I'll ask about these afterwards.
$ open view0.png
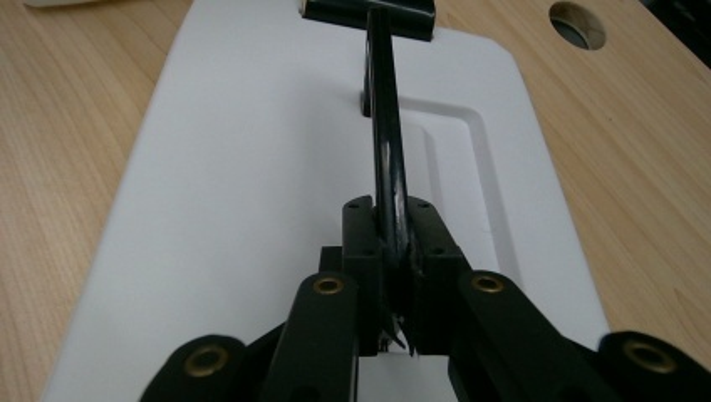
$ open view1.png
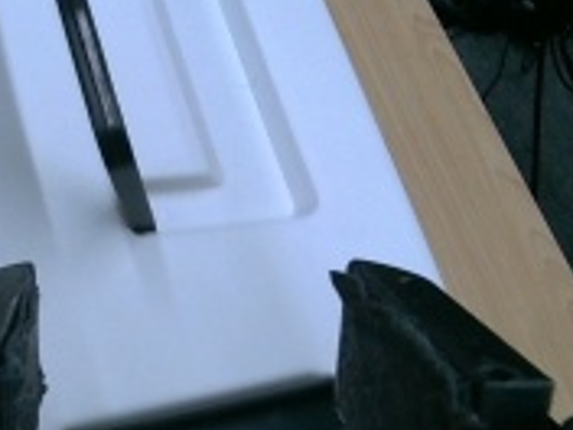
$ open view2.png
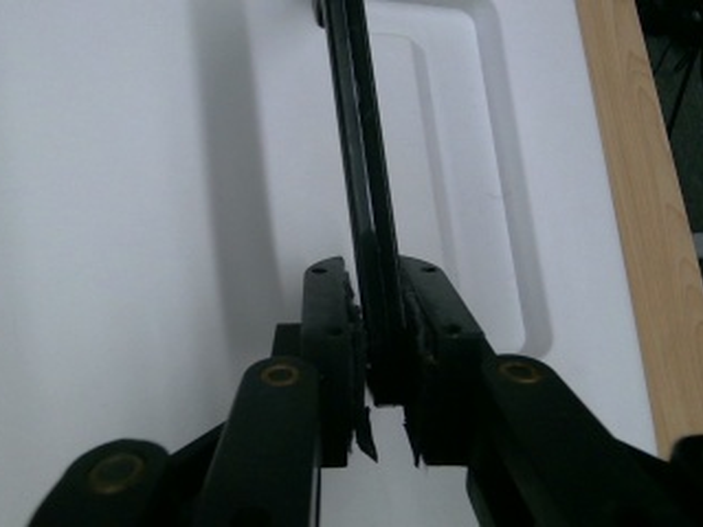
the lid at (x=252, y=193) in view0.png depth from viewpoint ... 6.5 inches.
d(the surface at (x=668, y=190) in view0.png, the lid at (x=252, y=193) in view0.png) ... 10.1 inches.
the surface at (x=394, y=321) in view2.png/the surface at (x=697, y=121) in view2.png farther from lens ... The surface at (x=697, y=121) in view2.png.
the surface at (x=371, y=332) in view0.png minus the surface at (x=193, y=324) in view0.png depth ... -2.1 inches.
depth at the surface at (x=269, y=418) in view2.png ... 2.4 inches.
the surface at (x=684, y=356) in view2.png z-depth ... 13.9 inches.
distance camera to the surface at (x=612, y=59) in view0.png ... 10.7 inches.
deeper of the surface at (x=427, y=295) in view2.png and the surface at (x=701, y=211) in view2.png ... The surface at (x=701, y=211) in view2.png.
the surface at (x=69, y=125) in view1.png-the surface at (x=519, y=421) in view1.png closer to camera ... The surface at (x=519, y=421) in view1.png.
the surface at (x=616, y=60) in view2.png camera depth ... 14.7 inches.
